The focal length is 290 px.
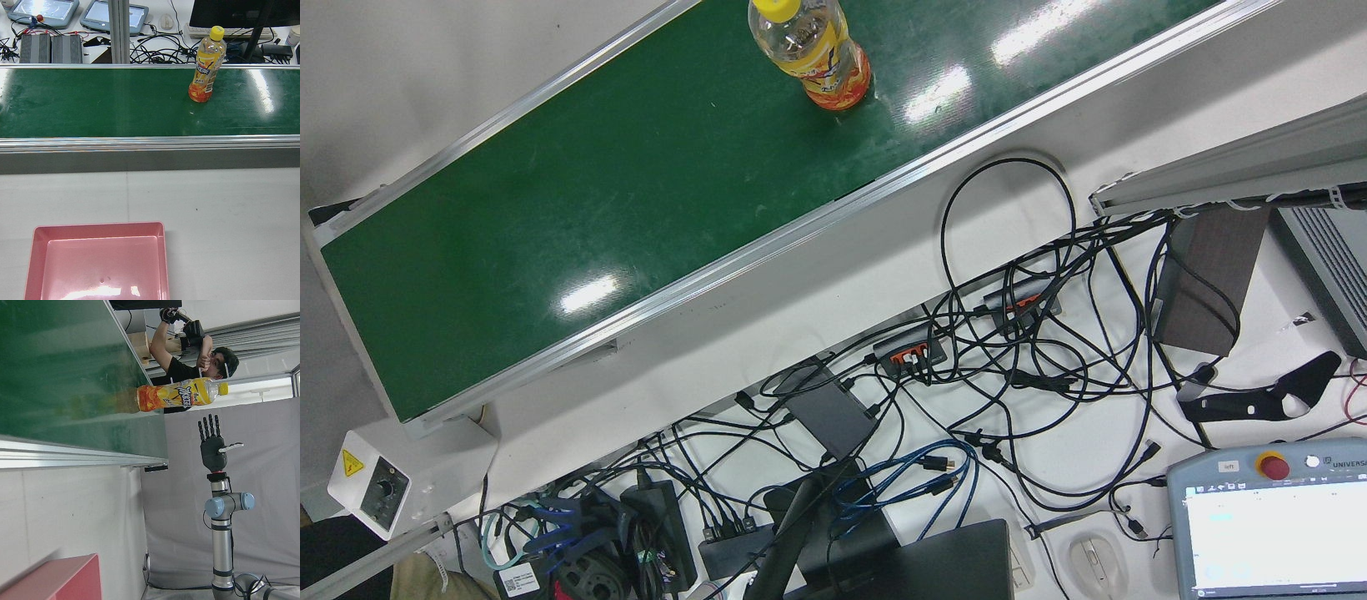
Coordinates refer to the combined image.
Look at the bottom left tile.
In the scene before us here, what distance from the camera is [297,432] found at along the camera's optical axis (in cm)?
157.1

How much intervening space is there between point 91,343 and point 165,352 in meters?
1.605

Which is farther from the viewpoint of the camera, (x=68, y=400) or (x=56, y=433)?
(x=68, y=400)

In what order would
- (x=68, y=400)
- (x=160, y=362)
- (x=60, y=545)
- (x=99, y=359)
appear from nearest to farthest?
(x=68, y=400), (x=99, y=359), (x=60, y=545), (x=160, y=362)

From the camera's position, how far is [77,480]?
79.9cm

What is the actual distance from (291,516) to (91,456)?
5.005ft

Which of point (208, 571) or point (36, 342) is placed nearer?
point (36, 342)

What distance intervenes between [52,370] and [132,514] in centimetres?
121.5

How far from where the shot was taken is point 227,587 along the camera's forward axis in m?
1.140

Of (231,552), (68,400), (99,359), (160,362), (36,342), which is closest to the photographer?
(36,342)

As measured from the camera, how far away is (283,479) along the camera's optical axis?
157.6cm

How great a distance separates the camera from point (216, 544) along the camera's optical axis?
116.3 centimetres

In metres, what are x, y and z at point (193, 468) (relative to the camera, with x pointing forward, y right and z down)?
(1.641, 0.243, 0.101)

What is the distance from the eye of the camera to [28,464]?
0.209m

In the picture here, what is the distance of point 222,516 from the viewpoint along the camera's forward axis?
114.6 centimetres

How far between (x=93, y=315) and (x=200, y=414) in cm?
131.2

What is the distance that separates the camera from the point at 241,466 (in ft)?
5.300

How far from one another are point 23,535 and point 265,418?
141.7 cm

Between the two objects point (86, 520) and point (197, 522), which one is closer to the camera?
point (86, 520)

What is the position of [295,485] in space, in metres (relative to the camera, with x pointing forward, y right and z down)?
(1.566, 0.791, 0.192)

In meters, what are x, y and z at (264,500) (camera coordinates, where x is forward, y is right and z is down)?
(1.589, 0.631, 0.277)

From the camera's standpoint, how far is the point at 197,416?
1658 mm

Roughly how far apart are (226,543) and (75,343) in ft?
3.394
